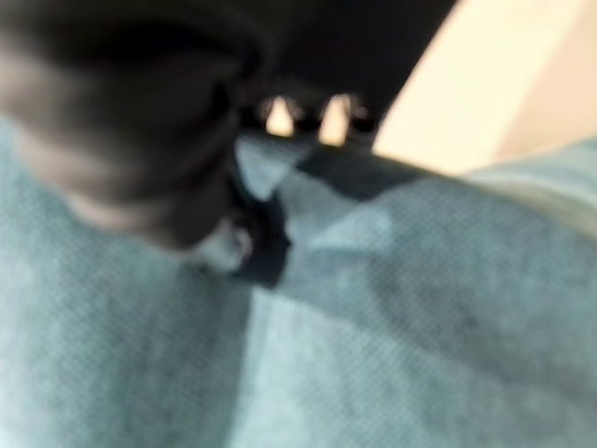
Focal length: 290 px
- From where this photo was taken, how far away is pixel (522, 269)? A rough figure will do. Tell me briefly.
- 9 centimeters from the camera.
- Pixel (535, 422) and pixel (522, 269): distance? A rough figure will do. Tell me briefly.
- roughly 4 centimeters
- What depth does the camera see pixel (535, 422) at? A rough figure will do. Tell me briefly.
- 8 centimeters or so.
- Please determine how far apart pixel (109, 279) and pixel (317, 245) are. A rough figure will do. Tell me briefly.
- Best guess: 6 centimeters.
